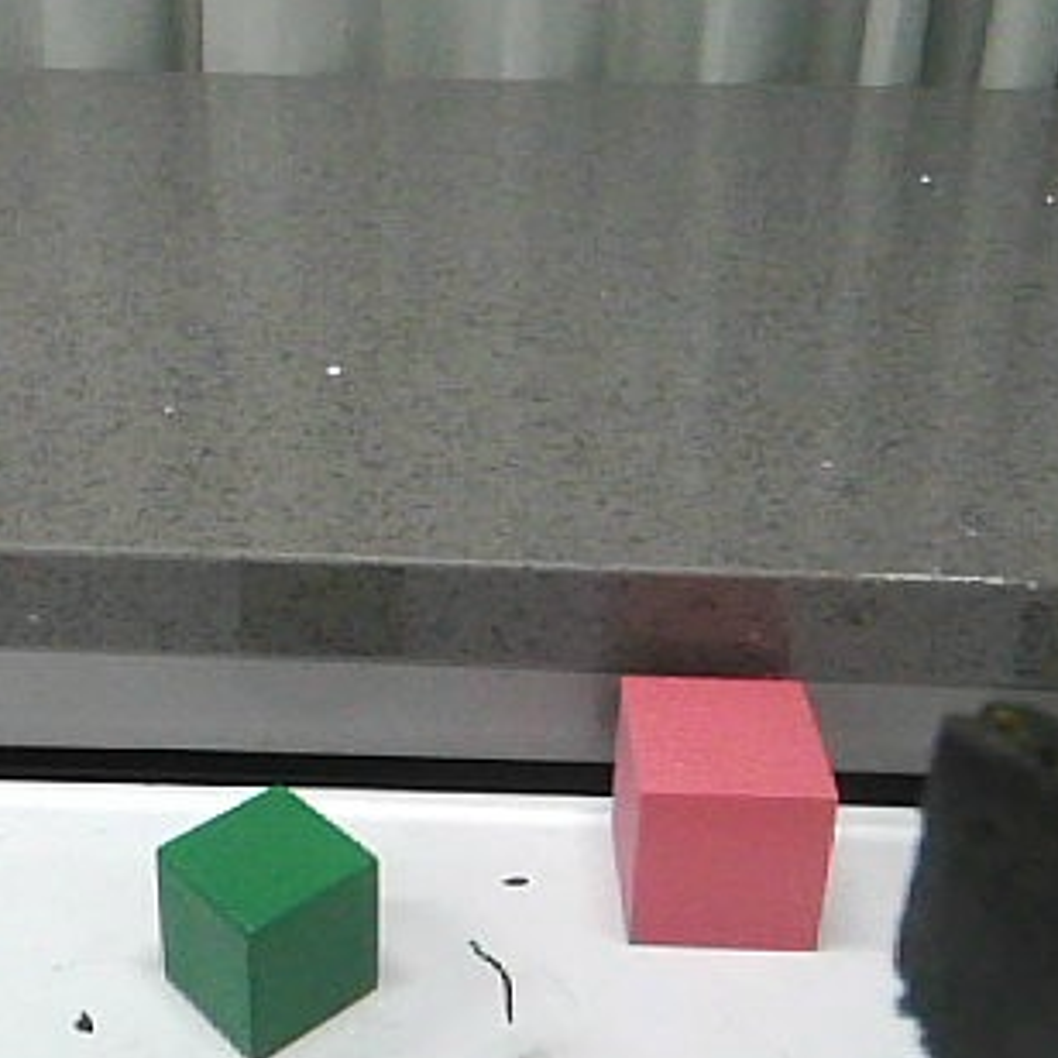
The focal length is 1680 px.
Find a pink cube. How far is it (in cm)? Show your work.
Location: (719, 795)
Opposite edges: (718, 947), (730, 683)
Apparent size = √((730 − 718)² + (947 − 683)²) = 264 px
Actual size ≈ 8.2 cm
Depth = focal length × actual size / apparent size = 1680 × 8.2 / 264 = 52.2 cm
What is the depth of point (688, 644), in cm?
56.9
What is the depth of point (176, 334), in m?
0.727
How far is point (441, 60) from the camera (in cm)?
115.9
